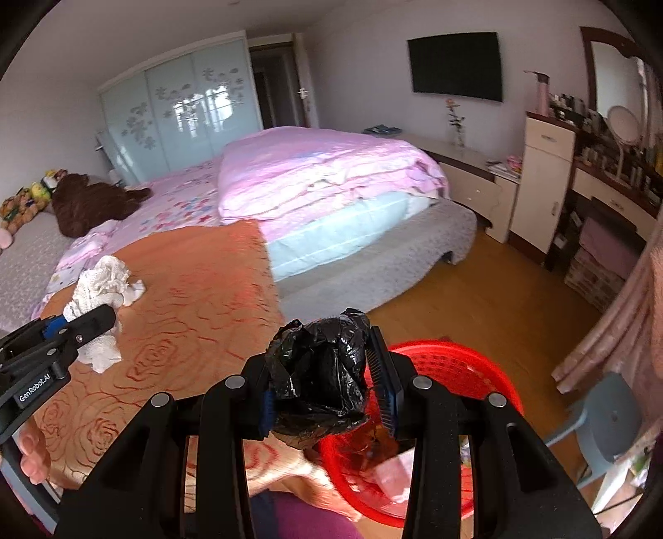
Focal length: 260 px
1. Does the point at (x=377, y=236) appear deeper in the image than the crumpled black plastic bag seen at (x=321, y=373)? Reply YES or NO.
YES
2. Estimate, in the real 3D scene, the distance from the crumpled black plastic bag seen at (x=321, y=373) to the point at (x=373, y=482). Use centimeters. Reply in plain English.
roughly 30.6 cm
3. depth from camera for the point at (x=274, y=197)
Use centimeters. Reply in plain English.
The point at (x=274, y=197) sits about 75.2 cm away.
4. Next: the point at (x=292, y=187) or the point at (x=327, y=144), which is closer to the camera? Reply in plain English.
That would be the point at (x=292, y=187).
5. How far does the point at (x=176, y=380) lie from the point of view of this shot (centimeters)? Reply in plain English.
20.9 cm from the camera.
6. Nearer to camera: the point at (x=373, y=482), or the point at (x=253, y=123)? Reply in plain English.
The point at (x=373, y=482) is in front.
